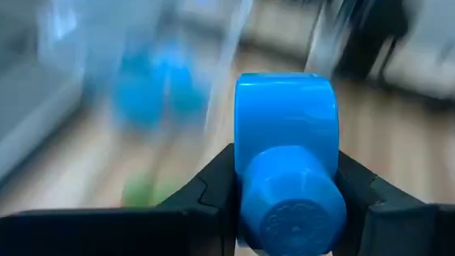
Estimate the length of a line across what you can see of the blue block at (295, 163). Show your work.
Real size ≈ 3.1 cm
Opposite edges: (235, 168), (337, 160)
Size in pixels = √((337 − 235)² + (168 − 160)²) = 102 px
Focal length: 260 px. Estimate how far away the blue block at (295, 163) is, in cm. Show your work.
Depth = focal length × real size / size in pixels = 260 × 3.1 / 102 = 7.9 cm
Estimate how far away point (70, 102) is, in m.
0.356
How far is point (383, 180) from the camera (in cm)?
7.3
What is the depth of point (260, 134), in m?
0.080
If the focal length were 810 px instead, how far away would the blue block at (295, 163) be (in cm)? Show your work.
Depth = focal length × real size / size in pixels = 810 × 3.1 / 102 = 24.6 cm
